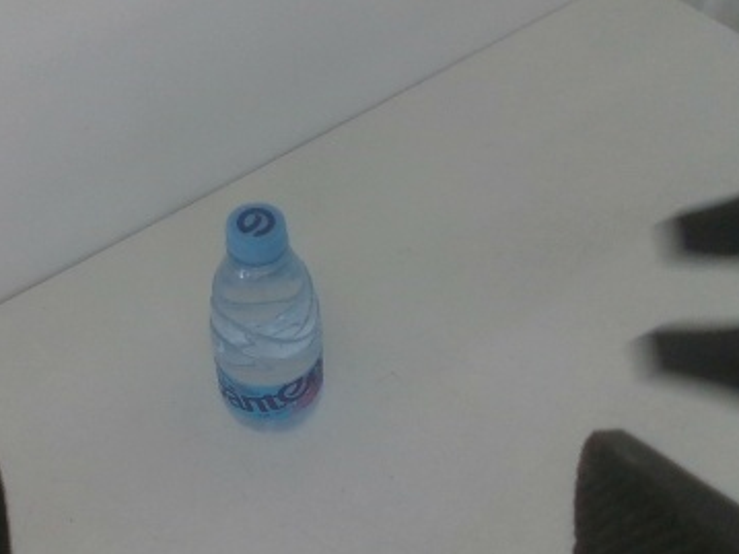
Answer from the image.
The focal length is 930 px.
remaining fingertip advance to the bottle (cm) = 35.4
